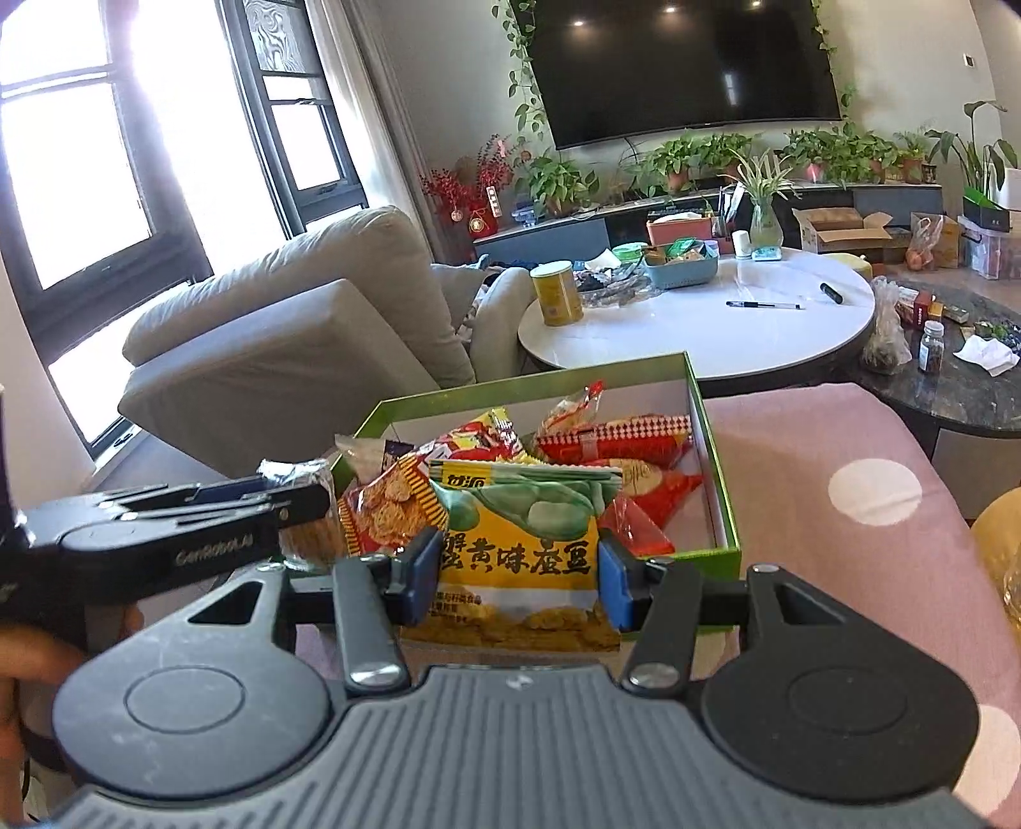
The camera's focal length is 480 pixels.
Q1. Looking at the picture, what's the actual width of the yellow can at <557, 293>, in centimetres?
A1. 8.0cm

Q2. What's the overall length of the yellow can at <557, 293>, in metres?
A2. 0.128m

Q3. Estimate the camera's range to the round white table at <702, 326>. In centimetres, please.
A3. 76.1cm

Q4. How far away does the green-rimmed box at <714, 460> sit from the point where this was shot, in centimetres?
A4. 23.9cm

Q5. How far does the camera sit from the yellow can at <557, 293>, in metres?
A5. 0.904m

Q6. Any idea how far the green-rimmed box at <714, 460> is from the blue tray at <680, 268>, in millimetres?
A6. 792mm

